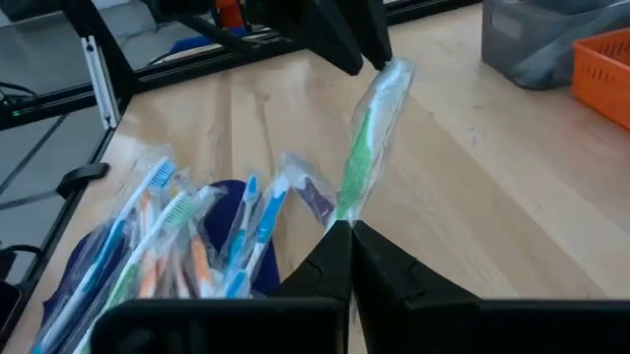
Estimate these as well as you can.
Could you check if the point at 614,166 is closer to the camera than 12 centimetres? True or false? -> False
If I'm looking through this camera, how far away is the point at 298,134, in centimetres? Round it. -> 38 centimetres or so.
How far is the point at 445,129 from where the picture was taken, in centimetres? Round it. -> I'd estimate 34 centimetres.
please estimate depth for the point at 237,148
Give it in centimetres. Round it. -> The point at 237,148 sits about 39 centimetres away.
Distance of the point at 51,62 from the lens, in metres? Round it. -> The point at 51,62 sits about 3.55 metres away.
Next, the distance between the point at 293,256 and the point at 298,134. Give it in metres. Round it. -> The distance is about 0.17 metres.
